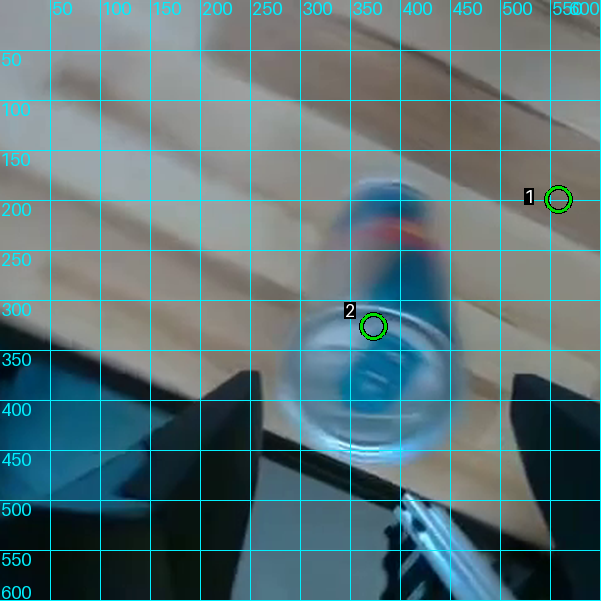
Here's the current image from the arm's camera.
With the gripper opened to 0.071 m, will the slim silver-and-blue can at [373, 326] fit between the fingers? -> Yes
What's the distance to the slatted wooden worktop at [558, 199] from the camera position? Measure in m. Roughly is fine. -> ~0.25 m
